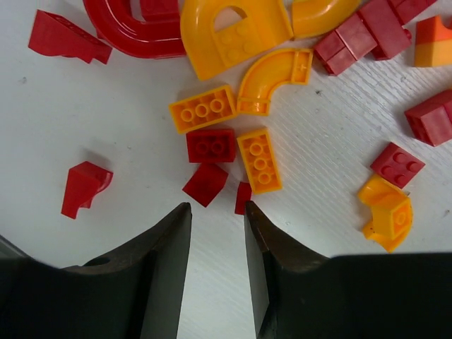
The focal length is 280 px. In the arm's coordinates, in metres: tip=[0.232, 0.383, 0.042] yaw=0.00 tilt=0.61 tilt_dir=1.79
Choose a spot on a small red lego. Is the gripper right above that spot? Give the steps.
Small red lego: at (396, 165)
Going straight down, the gripper lands at: (222, 197)
Offset right in the image ≈ 0.087 m
Offset up in the image ≈ 0.024 m
Image right, in the arm's axes = (cos(yaw), sin(yaw)) = (cos(0.00), sin(0.00)) = (1.000, 0.000)
Image up, in the arm's axes = (-sin(yaw), cos(yaw)) = (0.000, 1.000)
Move = offset right · image right + offset up · image up = 0.087 · (1.000, 0.000) + 0.024 · (0.000, 1.000) = (0.087, 0.024) m
Target = tip + move = (0.232, 0.383) + (0.087, 0.024) = (0.319, 0.407) m
Length of the move = √(0.087² + 0.024²) = 0.090 m
Lined up (within 0.02 m)? 0.090 ≥ 0.02, so no
